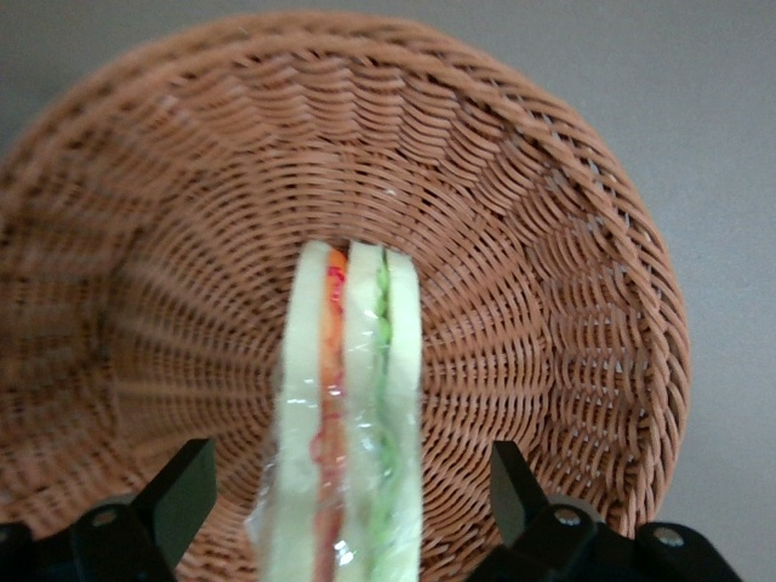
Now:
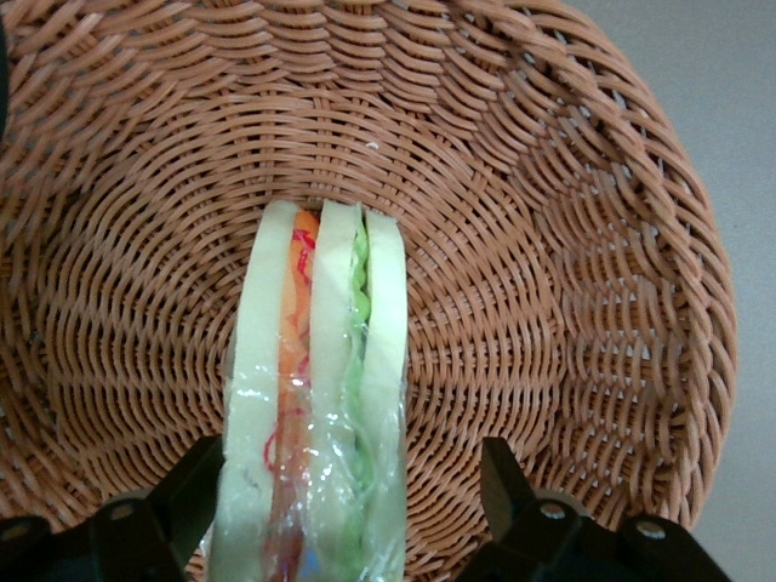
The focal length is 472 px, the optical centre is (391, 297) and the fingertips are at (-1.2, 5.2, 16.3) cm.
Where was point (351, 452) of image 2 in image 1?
[378, 448]
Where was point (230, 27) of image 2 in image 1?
[277, 102]
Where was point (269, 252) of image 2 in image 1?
[307, 285]
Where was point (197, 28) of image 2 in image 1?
[250, 103]
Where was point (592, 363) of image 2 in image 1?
[575, 374]
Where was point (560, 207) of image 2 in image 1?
[547, 245]
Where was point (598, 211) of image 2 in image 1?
[578, 250]
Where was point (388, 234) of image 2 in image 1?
[404, 269]
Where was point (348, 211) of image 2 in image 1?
[371, 250]
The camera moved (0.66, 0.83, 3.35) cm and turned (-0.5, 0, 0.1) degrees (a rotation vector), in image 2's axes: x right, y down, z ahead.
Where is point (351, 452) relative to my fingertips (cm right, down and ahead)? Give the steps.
In image 1: (378, 448)
Lens distortion: small
Without the rotation = (378, 448) rotated by (0.5, 0, -0.1) degrees = (378, 443)
Parallax in x = 378 - 351 = 27 px
Pixels from centre = 378 - 391 = -13 px
Depth = (focal length · move right - pixels from centre · move ahead) / parallax = (472 · 0.66 - (-13) · 3.35) / 27 = (311.52 - (-43.55)) / 27 = 355.07 / 27 = 13.2 cm
Right of the camera = (x - centre x) · depth / focal length = (351 - 391) · 13.2 / 472 = -1.1 cm
Down from the camera = (y - centre y) · depth / focal length = (452 - 297) · 13.2 / 472 = 4.3 cm
From the fingertips = (right, down, depth) - fingertips = (-1.1, 4.3, 13.2) - (-1.2, 5.2, 16.3) = (0.1, -0.9, -3.1) cm
Between the fingers? maybe
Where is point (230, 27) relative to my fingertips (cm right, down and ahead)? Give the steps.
In image 1: (277, 102)
Lens distortion: small
Without the rotation = (277, 102) rotated by (0.5, 0, -0.1) degrees = (276, 97)
Parallax in y = 97 - 27 = 70 px
Pixels from centre = 97 - 297 = -200 px
Depth = (focal length · move down - pixels from centre · move ahead) / parallax = (472 · 0.83 - (-200) · 3.35) / 70 = (391.76 - (-670)) / 70 = 1061.76 / 70 = 15.2 cm
Right of the camera = (x - centre x) · depth / focal length = (230 - 391) · 15.2 / 472 = -5.2 cm
Down from the camera = (y - centre y) · depth / focal length = (27 - 297) · 15.2 / 472 = -8.7 cm
From the fingertips = (right, down, depth) - fingertips = (-5.2, -8.7, 15.2) - (-1.2, 5.2, 16.3) = (-4.0, -13.9, -1.1) cm
Between the fingers? no
